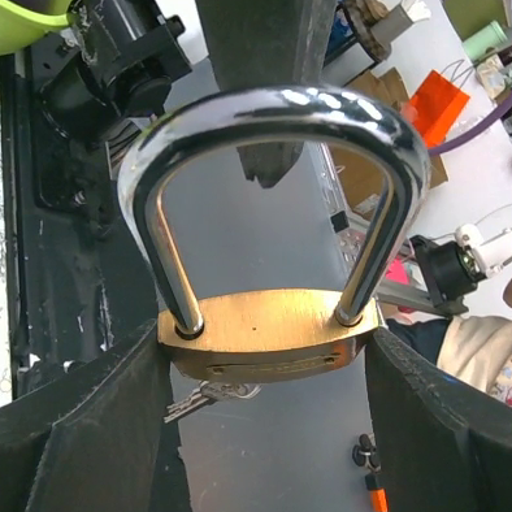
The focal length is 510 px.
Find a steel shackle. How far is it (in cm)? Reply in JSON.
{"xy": [341, 117], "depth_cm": 6.6}
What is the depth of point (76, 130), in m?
0.437
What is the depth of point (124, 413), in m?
0.096
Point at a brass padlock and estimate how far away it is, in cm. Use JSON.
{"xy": [257, 337], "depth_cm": 12.9}
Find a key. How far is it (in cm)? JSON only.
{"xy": [208, 393], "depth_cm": 15.1}
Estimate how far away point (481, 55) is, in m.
2.391
